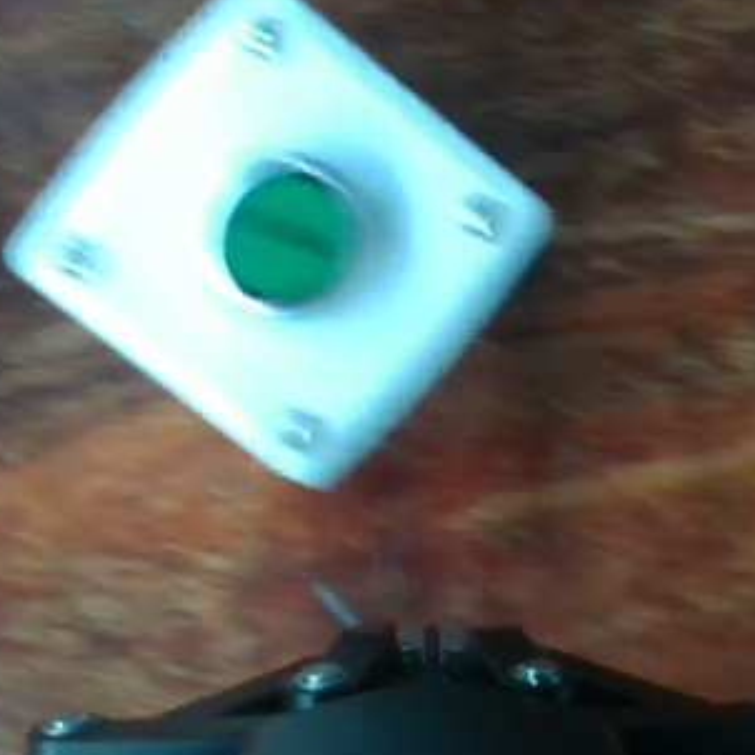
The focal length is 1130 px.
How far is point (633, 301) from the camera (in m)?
0.29
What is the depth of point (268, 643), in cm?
28.6
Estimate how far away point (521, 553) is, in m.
0.29
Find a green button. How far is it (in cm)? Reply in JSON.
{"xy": [288, 228], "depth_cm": 19.4}
